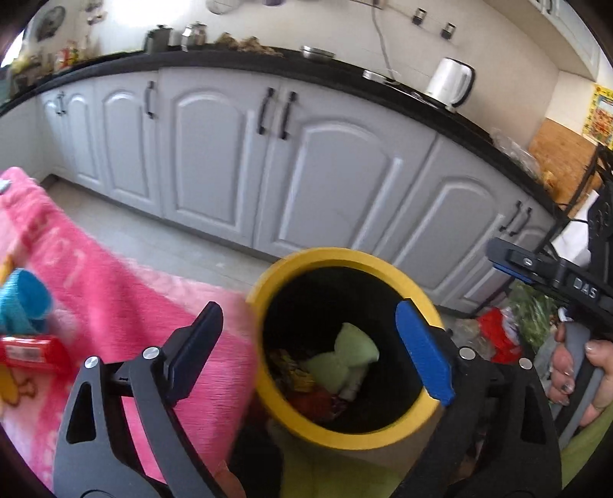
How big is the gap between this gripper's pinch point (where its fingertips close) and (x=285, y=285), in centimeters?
17.3

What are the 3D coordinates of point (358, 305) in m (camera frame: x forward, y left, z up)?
(0.390, -0.090, -0.107)

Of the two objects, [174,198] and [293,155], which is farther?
[174,198]

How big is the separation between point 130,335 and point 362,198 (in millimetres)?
611

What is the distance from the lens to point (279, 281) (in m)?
0.286

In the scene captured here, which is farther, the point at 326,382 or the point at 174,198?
the point at 174,198

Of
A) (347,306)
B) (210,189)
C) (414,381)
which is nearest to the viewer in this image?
(414,381)

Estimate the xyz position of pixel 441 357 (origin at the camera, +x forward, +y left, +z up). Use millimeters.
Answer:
(71, -51, -43)

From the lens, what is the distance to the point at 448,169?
0.515 metres

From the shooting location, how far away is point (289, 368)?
37.6 cm

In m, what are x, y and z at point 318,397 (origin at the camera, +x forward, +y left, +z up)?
(0.321, -0.019, -0.247)

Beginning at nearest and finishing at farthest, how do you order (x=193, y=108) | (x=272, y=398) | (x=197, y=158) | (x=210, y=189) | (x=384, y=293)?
1. (x=272, y=398)
2. (x=384, y=293)
3. (x=193, y=108)
4. (x=197, y=158)
5. (x=210, y=189)

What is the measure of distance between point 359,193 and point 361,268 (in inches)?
13.07

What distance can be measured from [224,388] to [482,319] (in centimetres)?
101.7

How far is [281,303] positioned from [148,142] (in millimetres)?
729

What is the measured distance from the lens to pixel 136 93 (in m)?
0.497

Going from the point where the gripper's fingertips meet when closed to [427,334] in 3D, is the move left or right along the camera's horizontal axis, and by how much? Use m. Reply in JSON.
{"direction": "right", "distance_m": 0.051}

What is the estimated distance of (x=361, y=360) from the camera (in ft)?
1.235

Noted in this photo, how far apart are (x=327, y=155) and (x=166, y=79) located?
20.92 inches

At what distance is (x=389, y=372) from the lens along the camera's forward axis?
0.339 meters

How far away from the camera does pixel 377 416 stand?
25.9 centimetres

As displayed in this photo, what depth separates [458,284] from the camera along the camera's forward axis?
776 mm

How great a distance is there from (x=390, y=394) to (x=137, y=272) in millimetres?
381

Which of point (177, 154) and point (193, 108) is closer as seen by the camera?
point (193, 108)

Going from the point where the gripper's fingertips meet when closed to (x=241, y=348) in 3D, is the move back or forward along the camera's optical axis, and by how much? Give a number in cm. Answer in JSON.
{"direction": "forward", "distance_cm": 3.8}

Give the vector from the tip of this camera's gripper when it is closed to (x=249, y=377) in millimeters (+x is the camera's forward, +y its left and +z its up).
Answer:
(28, 44, -70)

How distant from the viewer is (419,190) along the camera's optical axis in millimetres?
577
